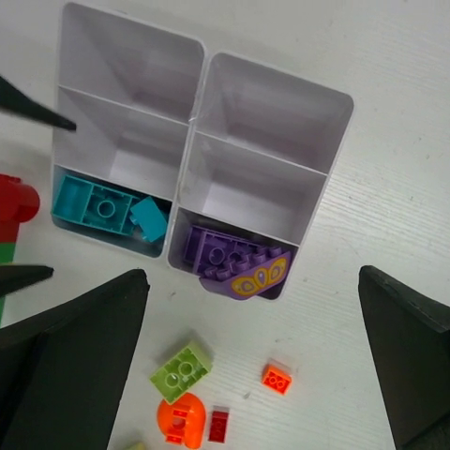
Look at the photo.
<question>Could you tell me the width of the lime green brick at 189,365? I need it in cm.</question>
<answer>Around 3.1 centimeters across.</answer>
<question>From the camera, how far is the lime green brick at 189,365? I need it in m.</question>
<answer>About 0.338 meters from the camera.</answer>
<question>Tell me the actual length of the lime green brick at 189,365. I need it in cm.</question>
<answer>I make the lime green brick at 189,365 about 5.3 centimeters.</answer>
